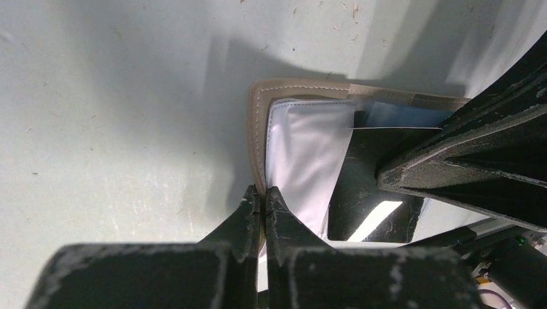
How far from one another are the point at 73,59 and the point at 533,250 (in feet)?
1.54

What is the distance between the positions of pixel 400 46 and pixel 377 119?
1.49 inches

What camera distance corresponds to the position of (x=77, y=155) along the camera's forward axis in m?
0.11

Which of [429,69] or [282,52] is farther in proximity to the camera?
[429,69]

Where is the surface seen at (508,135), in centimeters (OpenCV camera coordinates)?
(10.4, -0.9, 13.3)

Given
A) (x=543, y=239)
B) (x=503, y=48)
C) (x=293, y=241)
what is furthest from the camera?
(x=543, y=239)

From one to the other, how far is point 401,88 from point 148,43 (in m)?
0.13

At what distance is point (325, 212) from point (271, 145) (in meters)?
0.07

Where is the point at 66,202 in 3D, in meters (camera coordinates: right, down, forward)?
(-0.085, 0.020, 0.119)

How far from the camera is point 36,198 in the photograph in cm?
11.3

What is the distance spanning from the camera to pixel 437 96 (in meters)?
0.18

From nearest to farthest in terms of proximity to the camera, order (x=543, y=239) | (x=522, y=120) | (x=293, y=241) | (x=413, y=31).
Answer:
(x=293, y=241), (x=522, y=120), (x=413, y=31), (x=543, y=239)

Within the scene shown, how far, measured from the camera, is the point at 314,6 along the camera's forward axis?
4.72 inches

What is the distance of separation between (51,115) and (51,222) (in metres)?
0.05

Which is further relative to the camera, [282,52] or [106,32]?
[282,52]

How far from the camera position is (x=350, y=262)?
3.3cm

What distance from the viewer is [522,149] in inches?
5.30

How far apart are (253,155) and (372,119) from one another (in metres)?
0.07

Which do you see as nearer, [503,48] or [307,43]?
[307,43]

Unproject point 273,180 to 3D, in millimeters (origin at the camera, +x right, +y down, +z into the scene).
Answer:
(0, 13, 147)

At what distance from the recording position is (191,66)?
0.11 meters

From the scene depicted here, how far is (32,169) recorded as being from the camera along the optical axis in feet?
0.35

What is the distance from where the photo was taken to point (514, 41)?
184 millimetres
